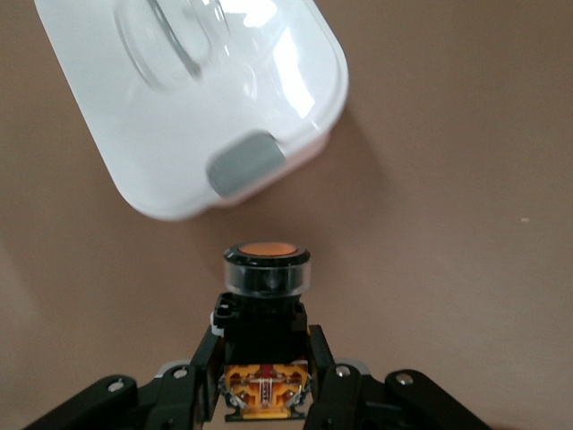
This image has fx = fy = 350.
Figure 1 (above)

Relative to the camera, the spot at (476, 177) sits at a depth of 396 mm.
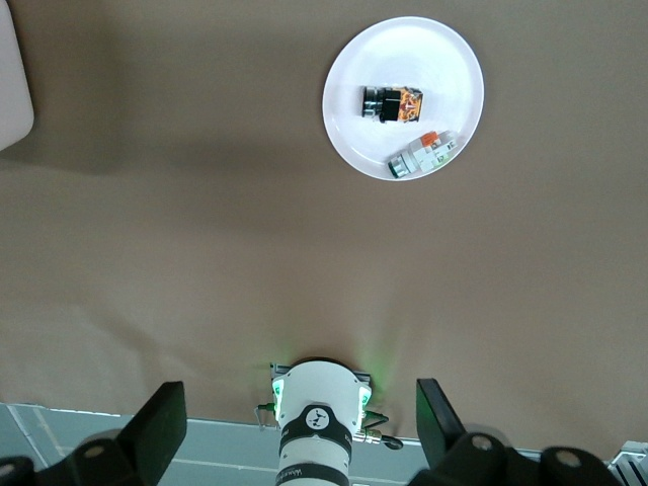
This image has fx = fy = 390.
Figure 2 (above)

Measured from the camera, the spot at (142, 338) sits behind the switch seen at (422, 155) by 260 mm.
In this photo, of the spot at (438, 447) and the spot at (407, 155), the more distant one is the spot at (407, 155).
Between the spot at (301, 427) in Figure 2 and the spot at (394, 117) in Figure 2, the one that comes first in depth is the spot at (394, 117) in Figure 2.
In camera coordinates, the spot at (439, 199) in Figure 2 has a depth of 528 mm.
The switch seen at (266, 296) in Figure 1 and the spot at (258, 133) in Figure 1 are 191 mm apart.
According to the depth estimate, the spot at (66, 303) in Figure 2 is 688 mm from the camera.
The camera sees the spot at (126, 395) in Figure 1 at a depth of 105 mm.
